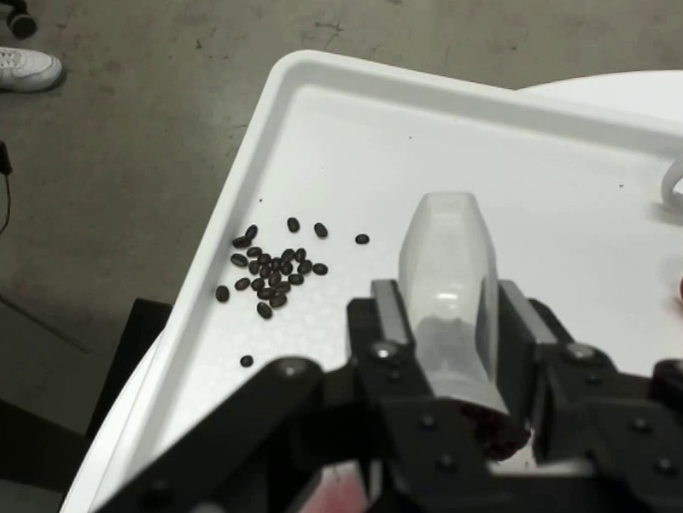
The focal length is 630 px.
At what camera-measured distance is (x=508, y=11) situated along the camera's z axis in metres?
1.633

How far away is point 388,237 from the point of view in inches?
17.87

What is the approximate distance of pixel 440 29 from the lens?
5.281ft

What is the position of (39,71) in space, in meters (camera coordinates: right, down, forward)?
(-0.725, -0.444, 1.484)

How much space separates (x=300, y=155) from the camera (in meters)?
0.487

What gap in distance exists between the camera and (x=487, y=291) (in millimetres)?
172

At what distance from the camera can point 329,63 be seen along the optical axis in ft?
1.616

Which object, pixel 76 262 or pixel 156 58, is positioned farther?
pixel 156 58

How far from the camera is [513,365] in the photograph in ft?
0.501

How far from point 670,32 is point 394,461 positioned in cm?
180.1

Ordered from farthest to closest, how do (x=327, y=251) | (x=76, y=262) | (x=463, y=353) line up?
(x=76, y=262) → (x=327, y=251) → (x=463, y=353)

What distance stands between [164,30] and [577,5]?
3.520 ft

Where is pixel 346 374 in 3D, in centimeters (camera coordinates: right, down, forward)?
(0.1, 2.4, 12.8)

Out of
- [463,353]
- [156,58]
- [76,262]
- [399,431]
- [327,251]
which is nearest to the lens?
[399,431]

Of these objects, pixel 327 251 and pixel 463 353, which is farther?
pixel 327 251

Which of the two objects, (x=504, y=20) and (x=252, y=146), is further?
(x=504, y=20)

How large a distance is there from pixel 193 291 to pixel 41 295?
3.325ft

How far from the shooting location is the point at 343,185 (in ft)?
1.555

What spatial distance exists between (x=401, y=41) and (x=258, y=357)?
52.79 inches

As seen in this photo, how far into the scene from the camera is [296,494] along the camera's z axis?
11.8cm

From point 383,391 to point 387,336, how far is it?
24 millimetres

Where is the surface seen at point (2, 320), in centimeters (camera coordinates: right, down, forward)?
(-68.8, 12.9, 125.3)

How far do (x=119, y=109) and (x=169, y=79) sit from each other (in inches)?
5.66
